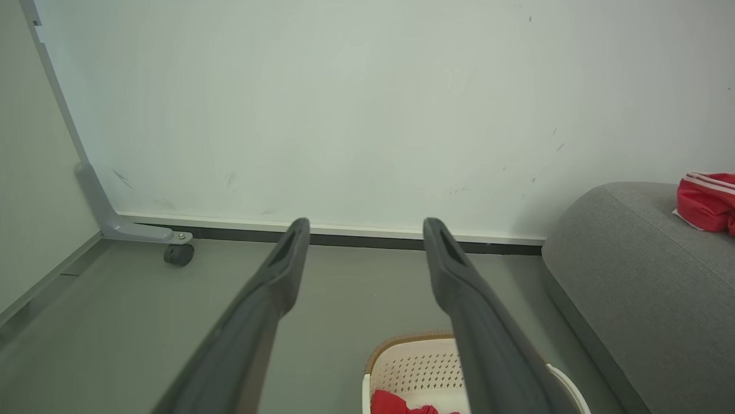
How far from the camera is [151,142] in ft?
2.02

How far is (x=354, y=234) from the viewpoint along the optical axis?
0.77 m

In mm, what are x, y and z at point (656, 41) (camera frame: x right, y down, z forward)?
(604, -349, 567)

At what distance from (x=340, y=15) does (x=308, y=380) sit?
2.206ft

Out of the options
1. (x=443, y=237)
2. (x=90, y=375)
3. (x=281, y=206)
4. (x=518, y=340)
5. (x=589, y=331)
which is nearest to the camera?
(x=518, y=340)

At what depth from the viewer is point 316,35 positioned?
0.54m

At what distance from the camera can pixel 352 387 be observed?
501 mm

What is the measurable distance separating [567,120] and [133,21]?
2.993ft

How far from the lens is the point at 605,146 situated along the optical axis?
0.69 metres

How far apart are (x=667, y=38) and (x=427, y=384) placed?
0.86m

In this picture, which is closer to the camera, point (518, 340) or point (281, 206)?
point (518, 340)

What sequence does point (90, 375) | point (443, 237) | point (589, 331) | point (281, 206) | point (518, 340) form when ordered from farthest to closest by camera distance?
point (281, 206) > point (589, 331) > point (90, 375) > point (443, 237) > point (518, 340)

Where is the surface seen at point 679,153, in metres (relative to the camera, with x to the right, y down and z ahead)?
(0.817, -0.141, 0.705)

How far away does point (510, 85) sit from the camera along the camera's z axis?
1.981 ft

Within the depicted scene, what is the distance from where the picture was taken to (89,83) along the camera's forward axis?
1.782 ft

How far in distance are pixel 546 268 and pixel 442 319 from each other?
0.29 metres

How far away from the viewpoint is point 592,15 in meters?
0.54

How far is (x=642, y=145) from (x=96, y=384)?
1.27m

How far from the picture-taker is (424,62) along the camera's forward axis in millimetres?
574

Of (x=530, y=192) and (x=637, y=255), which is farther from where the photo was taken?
(x=530, y=192)

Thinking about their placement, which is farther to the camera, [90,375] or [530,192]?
[530,192]

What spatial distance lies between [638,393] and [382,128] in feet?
2.21

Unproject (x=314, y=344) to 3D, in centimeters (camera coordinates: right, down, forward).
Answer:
(-10.7, 27.8, 55.8)
